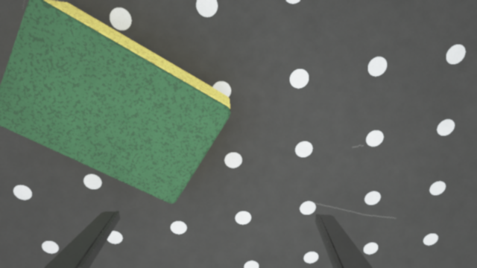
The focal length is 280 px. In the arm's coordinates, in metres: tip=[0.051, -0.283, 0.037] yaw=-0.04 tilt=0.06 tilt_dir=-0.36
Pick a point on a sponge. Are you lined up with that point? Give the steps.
Sponge: at (107, 100)
Where the gripper would land: (218, 169)
Gap right in the picture ≈ -0.055 m
Gap up in the picture ≈ 0.056 m
Picture right, in the arm's axes = (cos(yaw), sin(yaw)) = (cos(-0.04), sin(-0.04)) = (0.999, -0.040)
Picture up, in the arm's axes = (-sin(yaw), cos(yaw)) = (0.040, 0.999)
Move = gap right * picture right + gap up * picture up = -0.055 * (0.999, -0.040) + 0.056 * (0.040, 0.999) = (-0.053, 0.058) m
New position = tip + move = (0.051, -0.283) + (-0.053, 0.058) = (-0.002, -0.225) m
Length of the move = sqrt((-0.053)^2 + 0.058^2) = 0.079 m
Lined up (within 0.02 m)? 0.079 >= 0.02, so no
